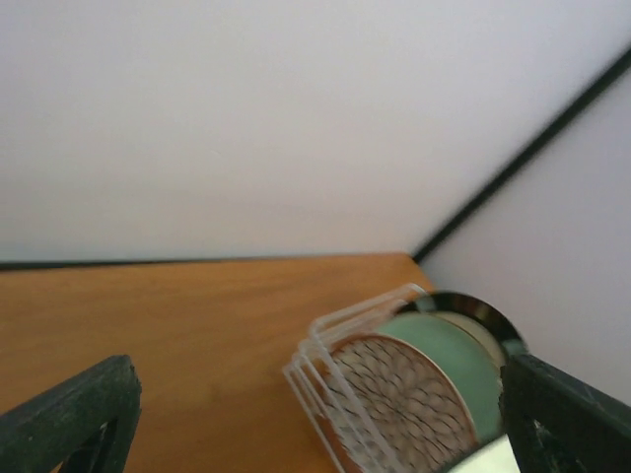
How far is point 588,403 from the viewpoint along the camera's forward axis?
0.215ft

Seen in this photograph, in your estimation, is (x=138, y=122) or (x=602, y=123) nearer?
(x=138, y=122)

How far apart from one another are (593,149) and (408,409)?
741 millimetres

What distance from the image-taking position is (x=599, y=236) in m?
0.813

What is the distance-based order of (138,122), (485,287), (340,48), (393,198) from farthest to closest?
1. (485,287)
2. (393,198)
3. (340,48)
4. (138,122)

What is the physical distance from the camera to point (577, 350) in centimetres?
83.1

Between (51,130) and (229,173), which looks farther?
(229,173)

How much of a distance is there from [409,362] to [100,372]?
0.397 metres

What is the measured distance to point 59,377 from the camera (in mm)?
377

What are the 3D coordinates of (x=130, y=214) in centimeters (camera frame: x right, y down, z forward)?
(-22.5, -2.9, 47.7)

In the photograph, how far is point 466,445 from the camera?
38.7cm

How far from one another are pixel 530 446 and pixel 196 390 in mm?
431

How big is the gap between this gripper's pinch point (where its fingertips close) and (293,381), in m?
0.465

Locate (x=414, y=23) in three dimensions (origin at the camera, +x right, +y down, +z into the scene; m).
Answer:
(0.124, -0.259, 0.462)

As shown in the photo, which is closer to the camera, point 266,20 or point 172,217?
point 266,20

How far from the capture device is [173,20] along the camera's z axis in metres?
0.332

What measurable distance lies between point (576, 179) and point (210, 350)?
33.19 inches

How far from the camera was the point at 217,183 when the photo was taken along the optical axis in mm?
510

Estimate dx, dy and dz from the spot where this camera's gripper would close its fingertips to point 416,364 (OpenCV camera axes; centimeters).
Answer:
(11.3, 10.4, 32.7)

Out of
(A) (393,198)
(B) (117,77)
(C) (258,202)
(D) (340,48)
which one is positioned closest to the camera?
(B) (117,77)

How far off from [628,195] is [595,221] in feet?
0.247

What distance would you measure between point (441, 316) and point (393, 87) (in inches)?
13.30

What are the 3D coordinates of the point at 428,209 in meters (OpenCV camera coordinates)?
(0.272, -0.066, 0.903)

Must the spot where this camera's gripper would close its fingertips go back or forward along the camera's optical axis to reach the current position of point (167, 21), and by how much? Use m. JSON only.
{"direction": "forward", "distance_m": 0.236}

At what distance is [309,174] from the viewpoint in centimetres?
58.9

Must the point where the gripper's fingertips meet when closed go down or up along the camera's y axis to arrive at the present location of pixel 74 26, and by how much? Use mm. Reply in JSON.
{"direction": "up", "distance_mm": 202}

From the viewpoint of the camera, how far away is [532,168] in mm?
906
